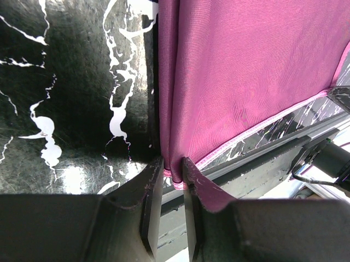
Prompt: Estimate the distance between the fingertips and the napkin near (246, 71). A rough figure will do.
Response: 8 cm.

